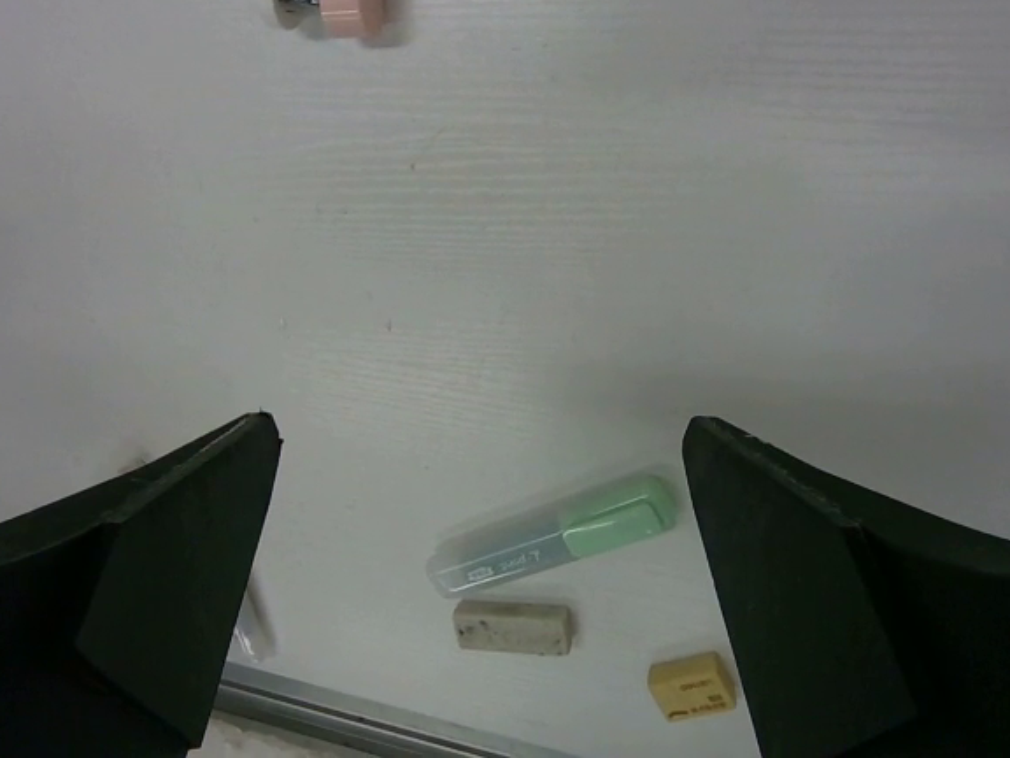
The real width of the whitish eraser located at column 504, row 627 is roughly 22 mm.
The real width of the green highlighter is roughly 24 mm.
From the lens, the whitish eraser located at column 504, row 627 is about 318 mm away.
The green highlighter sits 282 mm from the camera.
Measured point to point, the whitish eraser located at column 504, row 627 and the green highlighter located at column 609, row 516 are 82 mm apart.
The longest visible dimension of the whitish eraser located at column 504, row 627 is 56 mm.
